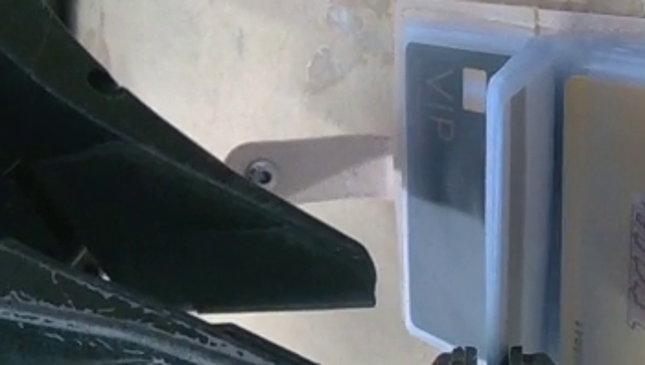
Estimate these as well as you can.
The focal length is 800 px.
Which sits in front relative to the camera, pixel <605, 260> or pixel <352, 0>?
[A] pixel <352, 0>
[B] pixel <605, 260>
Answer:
[B]
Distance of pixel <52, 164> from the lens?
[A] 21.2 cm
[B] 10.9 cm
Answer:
[A]
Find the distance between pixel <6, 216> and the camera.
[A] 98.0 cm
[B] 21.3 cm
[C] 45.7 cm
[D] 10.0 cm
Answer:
[B]
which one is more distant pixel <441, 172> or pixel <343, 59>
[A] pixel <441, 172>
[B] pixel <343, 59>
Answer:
[B]
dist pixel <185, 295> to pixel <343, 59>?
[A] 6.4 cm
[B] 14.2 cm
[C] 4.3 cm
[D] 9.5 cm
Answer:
[D]
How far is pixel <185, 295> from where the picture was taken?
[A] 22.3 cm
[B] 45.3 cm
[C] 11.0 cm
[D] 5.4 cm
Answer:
[A]
